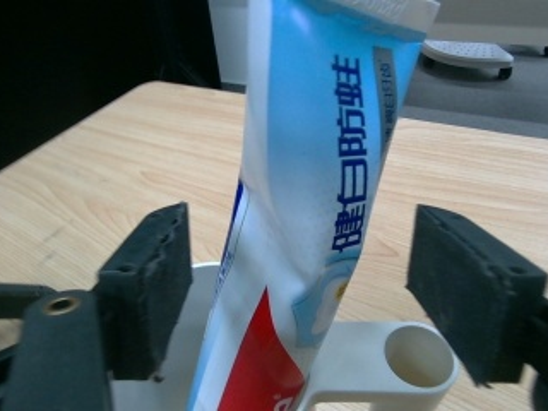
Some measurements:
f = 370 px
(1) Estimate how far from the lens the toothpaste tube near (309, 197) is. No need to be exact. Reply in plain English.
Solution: The picture puts the toothpaste tube near (309, 197) at a depth of 7cm.
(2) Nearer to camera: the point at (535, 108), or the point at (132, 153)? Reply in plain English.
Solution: Measured from the camera, the closer of the point at (535, 108) and the point at (132, 153) is the point at (132, 153).
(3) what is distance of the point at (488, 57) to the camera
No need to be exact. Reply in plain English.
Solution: Looking through the camera, the point at (488, 57) is about 166cm away.
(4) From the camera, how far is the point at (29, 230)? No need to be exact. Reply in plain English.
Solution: The point at (29, 230) appears at a camera distance of 33cm.
